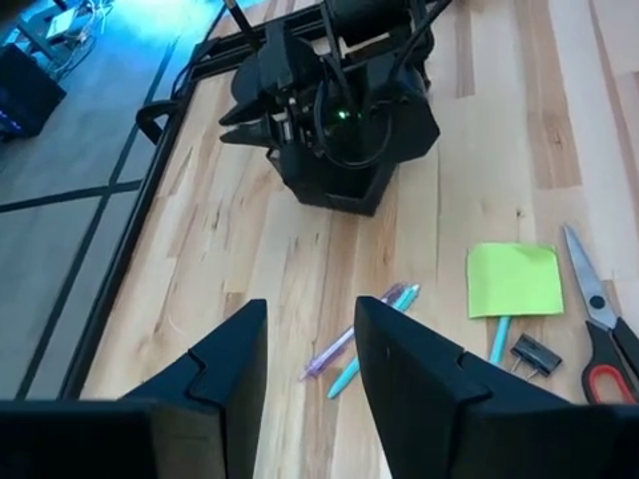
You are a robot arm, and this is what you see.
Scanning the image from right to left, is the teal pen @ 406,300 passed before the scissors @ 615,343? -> no
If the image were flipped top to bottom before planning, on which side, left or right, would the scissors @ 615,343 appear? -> right
